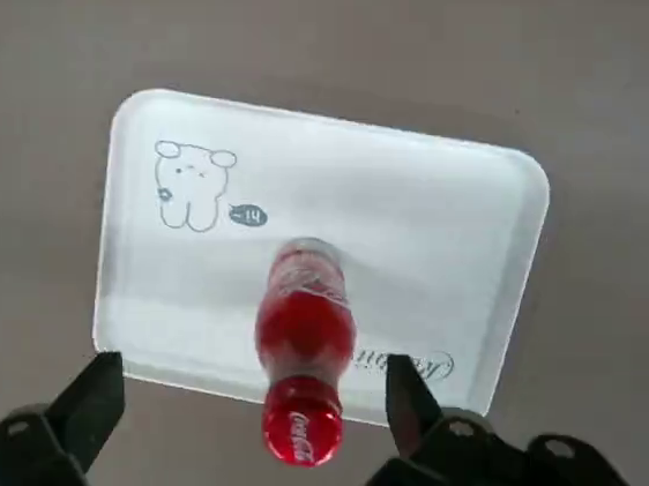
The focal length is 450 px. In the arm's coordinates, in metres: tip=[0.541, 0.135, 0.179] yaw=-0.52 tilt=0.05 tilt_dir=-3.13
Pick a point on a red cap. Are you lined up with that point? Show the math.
Red cap: at (303, 434)
Where the gripper would land: (274, 291)
Offset right in the image ~ 0.016 m
Offset up in the image ~ -0.023 m
Image right, in the arm's axes = (cos(yaw), sin(yaw)) = (cos(-0.52), sin(-0.52)) = (0.868, -0.497)
Image up, in the arm's axes = (-sin(yaw), cos(yaw)) = (0.497, 0.868)
Move = offset right * image right + offset up * image up = 0.016 * (0.868, -0.497) + (-0.023) * (0.497, 0.868) = (0.002, -0.028) m
Target = tip + move = (0.541, 0.135) + (0.002, -0.028) = (0.543, 0.107) m
Length of the move = sqrt(0.002**2 + (-0.028)**2) = 0.028 m
Lined up (within 0.02 m)? 0.028 >= 0.02, so no
